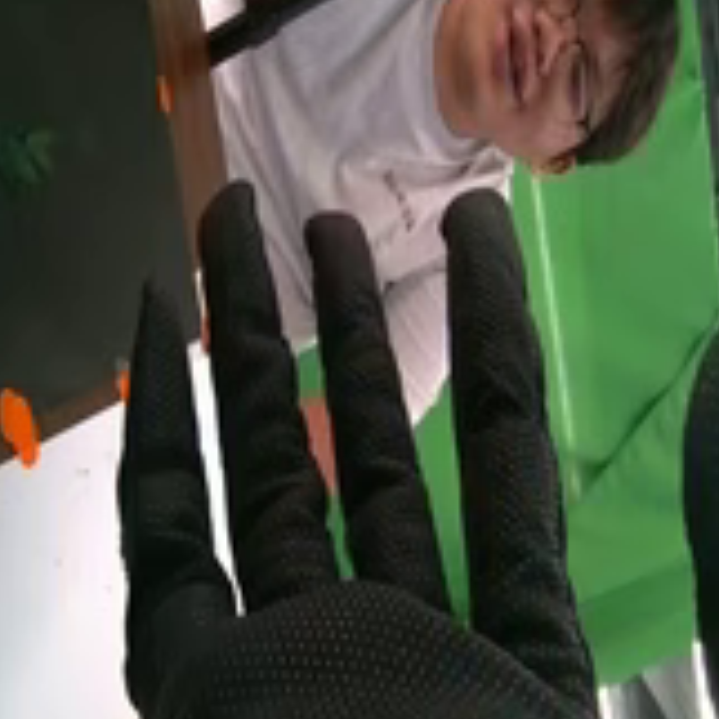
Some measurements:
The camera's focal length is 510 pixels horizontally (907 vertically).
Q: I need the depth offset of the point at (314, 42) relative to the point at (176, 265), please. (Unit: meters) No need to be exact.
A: about 0.3 meters
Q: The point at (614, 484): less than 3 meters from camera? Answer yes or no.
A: yes
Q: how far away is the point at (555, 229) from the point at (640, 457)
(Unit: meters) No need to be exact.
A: about 0.4 meters
